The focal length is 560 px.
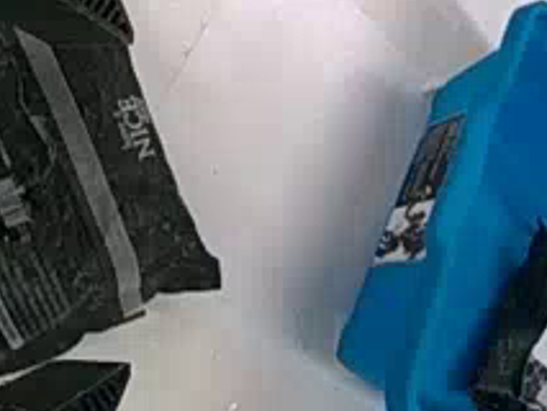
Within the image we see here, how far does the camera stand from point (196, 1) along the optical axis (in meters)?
0.25

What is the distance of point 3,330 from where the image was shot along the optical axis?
0.19m

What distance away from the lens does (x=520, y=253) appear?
380 mm

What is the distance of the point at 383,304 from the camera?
262 millimetres

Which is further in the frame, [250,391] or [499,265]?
[499,265]

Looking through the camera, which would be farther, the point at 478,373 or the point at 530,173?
the point at 530,173

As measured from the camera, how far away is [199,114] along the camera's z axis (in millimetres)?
249

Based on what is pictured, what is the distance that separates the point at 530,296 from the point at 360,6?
8.05 inches

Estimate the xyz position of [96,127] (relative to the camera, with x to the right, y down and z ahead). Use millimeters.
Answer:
(-61, -27, 200)

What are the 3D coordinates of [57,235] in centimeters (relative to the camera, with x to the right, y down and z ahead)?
(-7.1, 1.0, 19.5)

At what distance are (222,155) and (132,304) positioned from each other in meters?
0.08

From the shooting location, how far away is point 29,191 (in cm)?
19.0

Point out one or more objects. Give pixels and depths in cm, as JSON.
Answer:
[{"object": "loose packet", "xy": [65, 193], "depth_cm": 19.6}]

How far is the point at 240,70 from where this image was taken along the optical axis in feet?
0.86

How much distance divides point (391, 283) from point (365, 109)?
101mm

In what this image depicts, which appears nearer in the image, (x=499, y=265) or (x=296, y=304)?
(x=296, y=304)

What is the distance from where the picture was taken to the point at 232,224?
25.5 centimetres

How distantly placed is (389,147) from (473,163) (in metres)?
0.07
